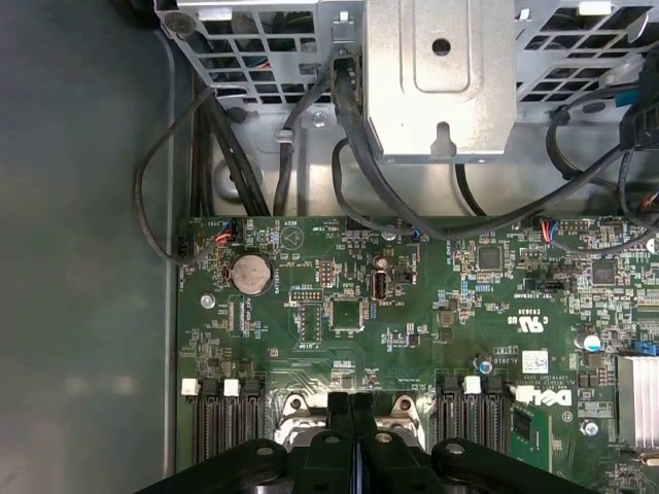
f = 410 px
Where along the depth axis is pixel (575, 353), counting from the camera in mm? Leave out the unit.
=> 206
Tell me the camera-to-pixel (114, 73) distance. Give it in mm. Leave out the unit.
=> 161
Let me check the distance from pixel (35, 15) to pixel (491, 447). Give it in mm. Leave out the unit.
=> 252
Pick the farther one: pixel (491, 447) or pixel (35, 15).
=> pixel (491, 447)
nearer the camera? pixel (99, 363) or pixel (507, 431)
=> pixel (99, 363)
